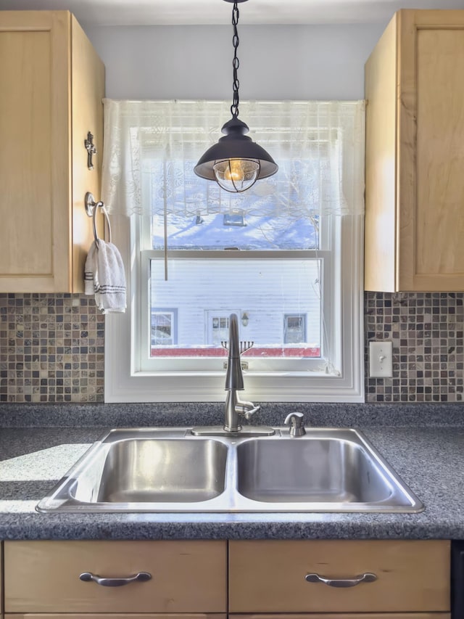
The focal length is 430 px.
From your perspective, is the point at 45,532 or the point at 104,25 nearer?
the point at 45,532

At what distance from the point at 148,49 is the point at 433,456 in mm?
1760

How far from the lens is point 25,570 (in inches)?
38.9

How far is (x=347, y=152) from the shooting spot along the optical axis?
1633 millimetres

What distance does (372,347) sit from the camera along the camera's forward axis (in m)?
1.67

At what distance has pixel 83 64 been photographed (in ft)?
4.75

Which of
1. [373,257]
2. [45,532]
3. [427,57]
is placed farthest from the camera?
[373,257]

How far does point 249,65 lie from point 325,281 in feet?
2.91

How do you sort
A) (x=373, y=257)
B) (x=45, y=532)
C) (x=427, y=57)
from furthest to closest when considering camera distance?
(x=373, y=257)
(x=427, y=57)
(x=45, y=532)

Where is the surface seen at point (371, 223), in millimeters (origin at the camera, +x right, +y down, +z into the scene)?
(511, -316, 1591)

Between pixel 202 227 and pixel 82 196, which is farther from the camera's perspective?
pixel 202 227

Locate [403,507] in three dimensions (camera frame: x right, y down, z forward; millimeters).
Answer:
(399, 460, 1011)

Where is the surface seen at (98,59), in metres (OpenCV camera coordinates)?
(-0.49, -0.93, 1.61)

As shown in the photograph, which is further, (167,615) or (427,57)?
(427,57)

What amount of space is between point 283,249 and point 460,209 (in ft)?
2.15

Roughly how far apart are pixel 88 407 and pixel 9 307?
0.49 m

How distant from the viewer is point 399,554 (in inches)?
38.5

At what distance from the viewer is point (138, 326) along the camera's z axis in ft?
5.77

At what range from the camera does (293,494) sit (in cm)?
147

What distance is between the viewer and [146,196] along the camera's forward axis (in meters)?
1.73

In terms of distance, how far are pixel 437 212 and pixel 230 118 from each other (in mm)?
817

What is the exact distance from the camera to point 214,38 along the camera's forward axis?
1.67m

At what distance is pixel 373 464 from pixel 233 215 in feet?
3.30
